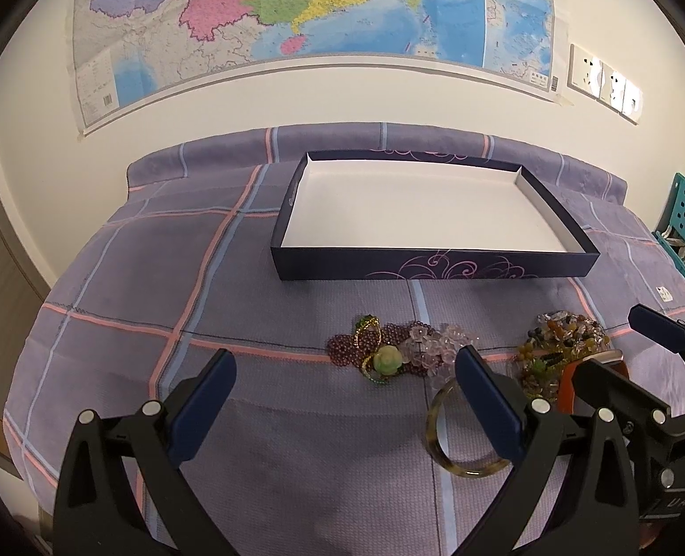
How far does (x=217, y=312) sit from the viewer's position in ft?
0.592

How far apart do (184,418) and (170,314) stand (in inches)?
5.72

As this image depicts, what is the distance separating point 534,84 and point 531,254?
34.6 centimetres

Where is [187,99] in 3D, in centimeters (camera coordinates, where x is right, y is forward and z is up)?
(-25.6, 31.9, 29.2)

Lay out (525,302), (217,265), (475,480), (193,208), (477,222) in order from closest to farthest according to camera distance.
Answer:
(475,480)
(525,302)
(217,265)
(477,222)
(193,208)

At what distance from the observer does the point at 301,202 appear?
274 millimetres

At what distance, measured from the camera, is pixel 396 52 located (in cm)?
27.7

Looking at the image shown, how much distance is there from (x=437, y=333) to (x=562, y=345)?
9.5 centimetres

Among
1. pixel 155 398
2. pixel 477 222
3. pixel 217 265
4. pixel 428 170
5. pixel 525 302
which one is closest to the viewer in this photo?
pixel 155 398

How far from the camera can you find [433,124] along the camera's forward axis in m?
0.352

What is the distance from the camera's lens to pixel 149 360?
0.488ft

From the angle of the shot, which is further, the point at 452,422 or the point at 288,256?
the point at 288,256

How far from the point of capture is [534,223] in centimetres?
25.0

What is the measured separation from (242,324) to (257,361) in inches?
1.26

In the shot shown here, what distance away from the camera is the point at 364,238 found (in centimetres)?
23.1

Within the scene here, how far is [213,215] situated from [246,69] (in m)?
0.244

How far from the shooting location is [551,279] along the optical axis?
193 millimetres

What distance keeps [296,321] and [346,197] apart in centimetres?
15.7

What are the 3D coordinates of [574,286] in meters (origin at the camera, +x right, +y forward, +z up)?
(0.217, 0.185, -0.009)

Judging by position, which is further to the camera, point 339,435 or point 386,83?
point 386,83

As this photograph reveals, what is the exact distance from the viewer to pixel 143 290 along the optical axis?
194mm

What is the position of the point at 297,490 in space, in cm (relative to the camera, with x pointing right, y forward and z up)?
(-2.2, 10.2, -10.5)

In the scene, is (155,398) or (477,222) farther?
(477,222)
